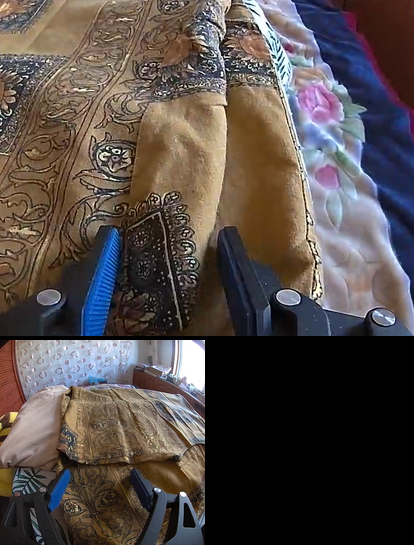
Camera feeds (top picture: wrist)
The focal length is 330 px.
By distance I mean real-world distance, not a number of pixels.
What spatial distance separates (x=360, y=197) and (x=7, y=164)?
49.2 cm

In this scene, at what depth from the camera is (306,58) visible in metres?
0.725

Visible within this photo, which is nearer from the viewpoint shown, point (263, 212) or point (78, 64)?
point (263, 212)

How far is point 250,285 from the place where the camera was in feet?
0.270

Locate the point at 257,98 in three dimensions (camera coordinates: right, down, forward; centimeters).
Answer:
(2.6, -3.5, 16.6)

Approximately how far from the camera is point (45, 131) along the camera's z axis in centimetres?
15.8

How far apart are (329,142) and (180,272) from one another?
0.519 metres

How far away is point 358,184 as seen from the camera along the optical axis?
506 millimetres

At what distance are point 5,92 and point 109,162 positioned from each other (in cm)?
10.0

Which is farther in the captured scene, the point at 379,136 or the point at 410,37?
the point at 410,37

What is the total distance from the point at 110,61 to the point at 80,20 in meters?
0.079

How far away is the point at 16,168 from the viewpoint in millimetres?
146

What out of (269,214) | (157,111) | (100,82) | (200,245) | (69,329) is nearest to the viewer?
(69,329)

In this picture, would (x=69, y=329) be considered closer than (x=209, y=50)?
Yes

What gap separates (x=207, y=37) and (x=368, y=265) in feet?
1.262

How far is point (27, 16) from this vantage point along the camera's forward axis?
24.6cm

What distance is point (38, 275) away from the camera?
11.2cm

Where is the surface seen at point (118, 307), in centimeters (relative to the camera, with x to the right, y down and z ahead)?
(-2.9, 4.8, 10.3)

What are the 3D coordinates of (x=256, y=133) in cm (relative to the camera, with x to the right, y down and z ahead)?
(2.4, -1.6, 15.5)

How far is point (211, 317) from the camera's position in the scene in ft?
0.347

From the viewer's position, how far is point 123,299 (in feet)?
0.341

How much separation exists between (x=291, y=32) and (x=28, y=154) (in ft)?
2.623

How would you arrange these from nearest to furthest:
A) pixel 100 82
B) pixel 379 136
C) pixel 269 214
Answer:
pixel 269 214, pixel 100 82, pixel 379 136
